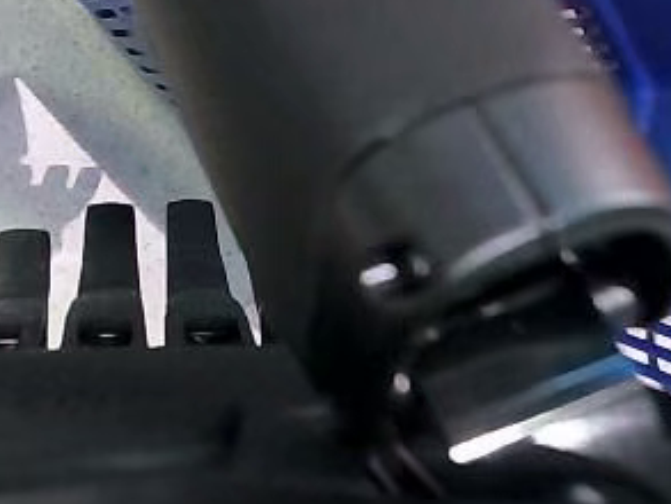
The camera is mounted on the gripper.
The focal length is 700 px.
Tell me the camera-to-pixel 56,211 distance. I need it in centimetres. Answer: 46.1
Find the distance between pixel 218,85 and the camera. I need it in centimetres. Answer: 6.4
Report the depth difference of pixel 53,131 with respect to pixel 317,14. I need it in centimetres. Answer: 38.8
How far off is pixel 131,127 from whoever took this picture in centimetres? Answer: 47.8
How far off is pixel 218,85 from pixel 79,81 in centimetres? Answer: 43.0
